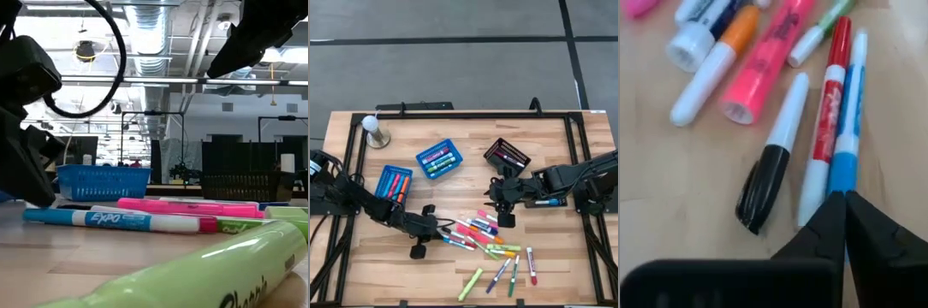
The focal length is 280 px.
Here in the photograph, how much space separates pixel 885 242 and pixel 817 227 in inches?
0.71

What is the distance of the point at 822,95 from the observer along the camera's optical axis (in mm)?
141

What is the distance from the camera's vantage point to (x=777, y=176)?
119 millimetres

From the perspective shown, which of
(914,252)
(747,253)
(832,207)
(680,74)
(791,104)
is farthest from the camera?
(680,74)

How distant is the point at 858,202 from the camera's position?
9.0cm

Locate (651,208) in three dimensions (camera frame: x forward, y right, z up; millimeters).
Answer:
(122, -49, -22)

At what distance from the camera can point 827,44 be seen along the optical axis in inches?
6.70

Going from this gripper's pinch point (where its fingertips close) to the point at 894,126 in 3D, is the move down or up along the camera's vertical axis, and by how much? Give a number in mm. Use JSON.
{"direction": "up", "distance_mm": 35}

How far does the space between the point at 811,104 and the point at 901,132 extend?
51 millimetres

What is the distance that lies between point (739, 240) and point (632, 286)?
0.077 meters

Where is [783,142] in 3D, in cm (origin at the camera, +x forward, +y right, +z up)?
(12.4, 0.4, 0.5)

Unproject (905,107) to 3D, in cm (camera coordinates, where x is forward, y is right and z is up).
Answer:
(14.7, 7.4, 2.6)

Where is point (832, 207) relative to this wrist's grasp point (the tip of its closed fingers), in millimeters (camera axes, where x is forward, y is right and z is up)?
(-19, -10, 3)

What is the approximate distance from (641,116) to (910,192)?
0.437 ft

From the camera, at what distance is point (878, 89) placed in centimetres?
15.3

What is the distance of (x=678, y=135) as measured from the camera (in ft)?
0.456

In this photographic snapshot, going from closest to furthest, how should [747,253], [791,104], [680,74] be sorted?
[747,253]
[791,104]
[680,74]

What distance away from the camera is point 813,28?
6.56 inches

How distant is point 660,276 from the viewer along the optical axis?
0.038m

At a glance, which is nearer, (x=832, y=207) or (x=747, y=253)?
(x=832, y=207)

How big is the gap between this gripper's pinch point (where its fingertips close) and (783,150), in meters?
0.036

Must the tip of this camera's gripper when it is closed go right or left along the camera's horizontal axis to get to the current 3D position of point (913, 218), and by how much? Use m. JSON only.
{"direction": "right", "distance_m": 0.035}

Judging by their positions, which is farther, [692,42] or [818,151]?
[692,42]

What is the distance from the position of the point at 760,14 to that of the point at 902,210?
0.148 m

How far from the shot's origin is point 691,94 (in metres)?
0.141

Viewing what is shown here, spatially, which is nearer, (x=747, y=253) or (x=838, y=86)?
(x=747, y=253)
